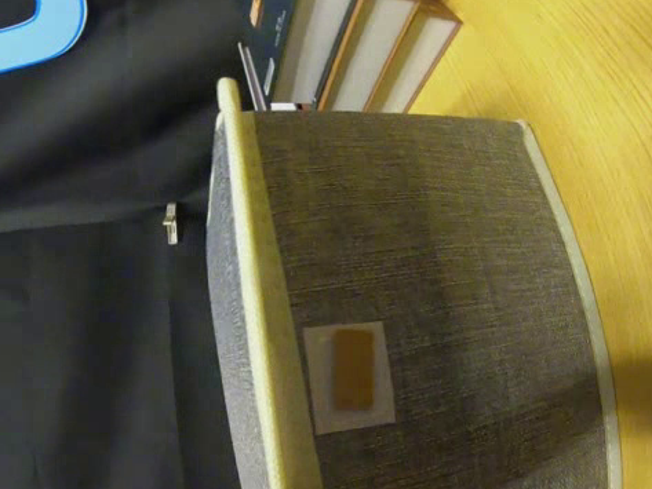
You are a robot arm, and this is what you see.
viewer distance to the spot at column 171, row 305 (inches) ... 39.8
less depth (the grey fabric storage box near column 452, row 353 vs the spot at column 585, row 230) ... grey fabric storage box near column 452, row 353
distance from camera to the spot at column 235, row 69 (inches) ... 30.3
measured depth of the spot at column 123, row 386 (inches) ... 35.6
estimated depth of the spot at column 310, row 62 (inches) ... 11.9
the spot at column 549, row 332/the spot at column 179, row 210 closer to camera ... spot at column 549, row 332
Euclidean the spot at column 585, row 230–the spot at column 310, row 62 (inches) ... 8.6
